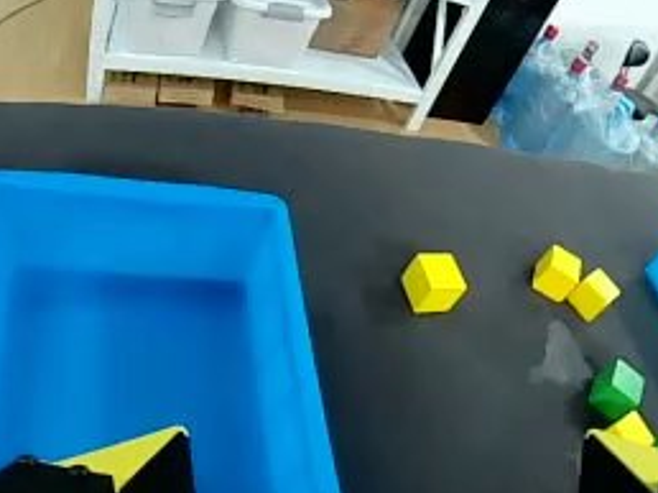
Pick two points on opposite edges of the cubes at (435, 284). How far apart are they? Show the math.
Real size ≈ 4.6 cm
Edges: (401, 284), (467, 284)
Size in the image = 467 − 401 = 66 px
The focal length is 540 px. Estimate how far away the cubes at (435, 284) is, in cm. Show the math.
Depth = focal length × real size ÷ size in the image = 540 × 4.6 ÷ 66 = 37.6 cm
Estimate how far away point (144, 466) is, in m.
0.081
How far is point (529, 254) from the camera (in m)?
0.475
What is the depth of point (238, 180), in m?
0.391
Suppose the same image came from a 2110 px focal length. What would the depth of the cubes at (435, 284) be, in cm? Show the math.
Depth = focal length × real size ÷ size in the image = 2110 × 4.6 ÷ 66 = 147.1 cm
